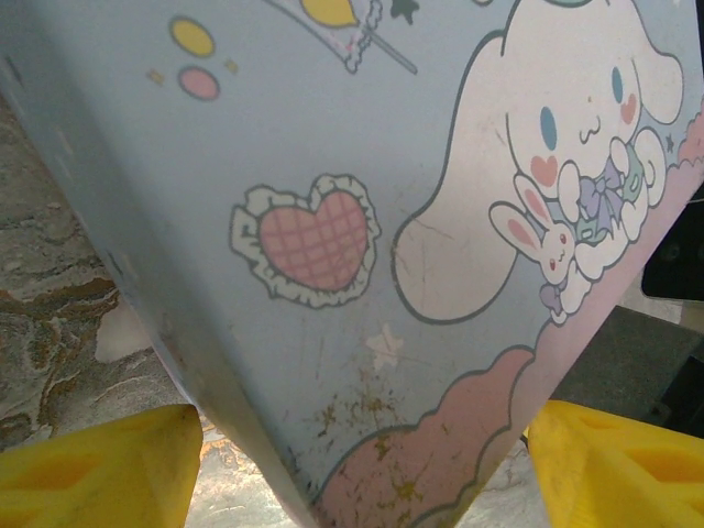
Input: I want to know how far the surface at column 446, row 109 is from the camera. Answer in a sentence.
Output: The depth of the surface at column 446, row 109 is 3.0 in.
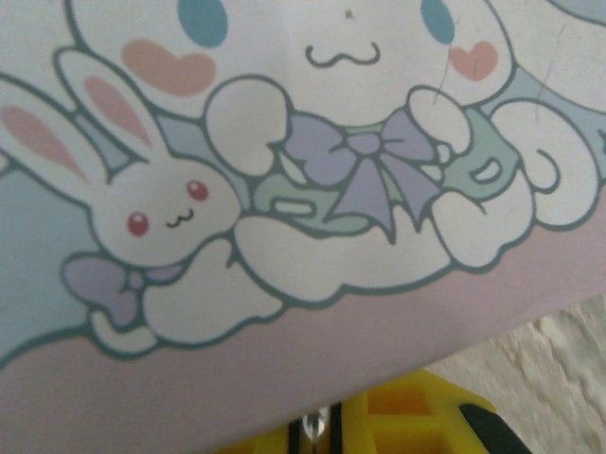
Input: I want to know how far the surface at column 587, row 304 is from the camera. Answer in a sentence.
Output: The depth of the surface at column 587, row 304 is 6.2 in.
